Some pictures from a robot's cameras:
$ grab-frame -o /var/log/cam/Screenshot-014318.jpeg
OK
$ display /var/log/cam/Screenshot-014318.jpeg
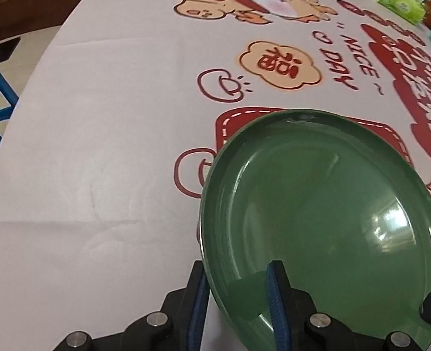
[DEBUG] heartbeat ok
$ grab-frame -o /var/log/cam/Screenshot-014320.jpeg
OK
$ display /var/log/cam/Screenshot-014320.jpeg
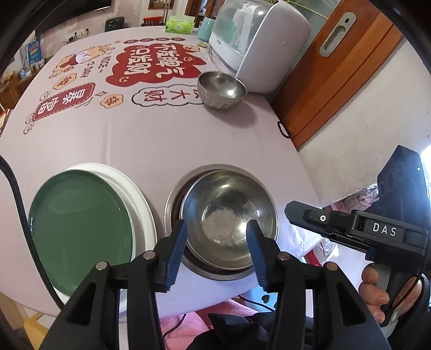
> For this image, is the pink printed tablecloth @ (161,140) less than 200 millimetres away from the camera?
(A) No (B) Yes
A
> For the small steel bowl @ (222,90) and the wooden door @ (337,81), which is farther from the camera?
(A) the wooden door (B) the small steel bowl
B
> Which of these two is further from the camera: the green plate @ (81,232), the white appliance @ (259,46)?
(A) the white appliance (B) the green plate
A
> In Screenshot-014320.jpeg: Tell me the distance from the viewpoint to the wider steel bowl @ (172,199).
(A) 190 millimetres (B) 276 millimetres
A
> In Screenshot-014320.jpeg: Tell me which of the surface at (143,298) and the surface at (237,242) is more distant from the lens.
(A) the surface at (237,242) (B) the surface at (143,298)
A
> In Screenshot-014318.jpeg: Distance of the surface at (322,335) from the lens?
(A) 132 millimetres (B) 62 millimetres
B
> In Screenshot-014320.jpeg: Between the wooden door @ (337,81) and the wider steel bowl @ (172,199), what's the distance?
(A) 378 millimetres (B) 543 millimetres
A
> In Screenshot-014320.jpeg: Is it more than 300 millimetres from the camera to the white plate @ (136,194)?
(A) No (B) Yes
A
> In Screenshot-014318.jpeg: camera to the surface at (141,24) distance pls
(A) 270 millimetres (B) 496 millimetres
A
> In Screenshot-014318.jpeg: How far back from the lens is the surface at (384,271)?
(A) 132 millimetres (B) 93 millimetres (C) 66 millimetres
A
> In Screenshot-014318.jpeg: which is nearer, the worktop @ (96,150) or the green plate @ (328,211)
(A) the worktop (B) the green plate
B
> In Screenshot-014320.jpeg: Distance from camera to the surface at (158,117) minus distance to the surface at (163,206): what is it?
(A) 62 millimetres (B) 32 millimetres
A
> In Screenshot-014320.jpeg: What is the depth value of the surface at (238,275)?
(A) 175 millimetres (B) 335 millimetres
A
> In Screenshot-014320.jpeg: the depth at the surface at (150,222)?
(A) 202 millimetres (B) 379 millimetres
A
